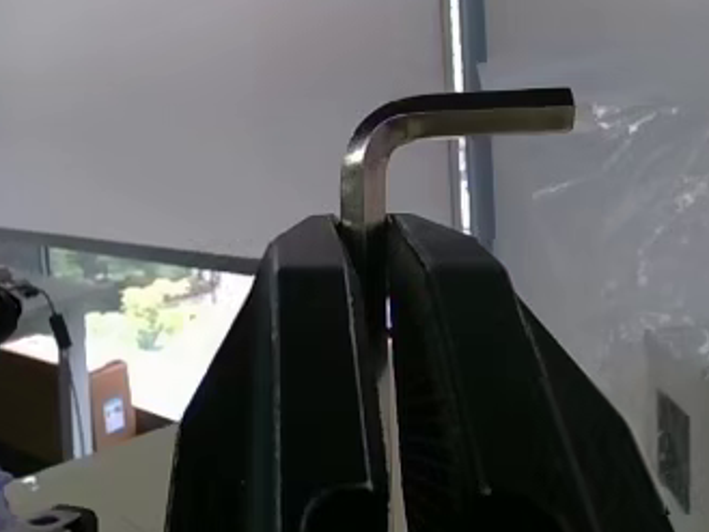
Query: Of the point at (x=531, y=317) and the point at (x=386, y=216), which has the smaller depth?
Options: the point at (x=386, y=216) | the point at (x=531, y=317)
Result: the point at (x=531, y=317)
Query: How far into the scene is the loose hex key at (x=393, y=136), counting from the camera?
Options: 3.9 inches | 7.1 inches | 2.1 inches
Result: 3.9 inches
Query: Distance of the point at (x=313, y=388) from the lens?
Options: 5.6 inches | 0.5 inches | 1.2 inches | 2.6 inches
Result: 2.6 inches
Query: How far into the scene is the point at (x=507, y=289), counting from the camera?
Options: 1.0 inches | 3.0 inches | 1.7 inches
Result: 3.0 inches
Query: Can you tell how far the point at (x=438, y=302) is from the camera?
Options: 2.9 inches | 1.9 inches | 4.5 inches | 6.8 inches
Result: 2.9 inches
